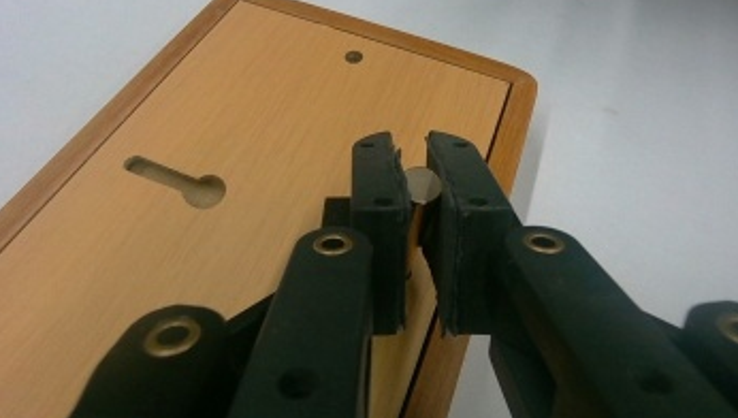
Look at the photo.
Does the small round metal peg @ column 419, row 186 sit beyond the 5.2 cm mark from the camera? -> yep
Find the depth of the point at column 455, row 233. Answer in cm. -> Around 8.2 cm.
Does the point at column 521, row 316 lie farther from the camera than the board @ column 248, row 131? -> nope
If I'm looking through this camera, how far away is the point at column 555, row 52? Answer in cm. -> It's 20.2 cm away.
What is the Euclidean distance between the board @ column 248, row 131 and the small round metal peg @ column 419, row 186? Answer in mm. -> About 77 mm apart.
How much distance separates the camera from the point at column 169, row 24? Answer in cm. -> It's about 20.2 cm away.
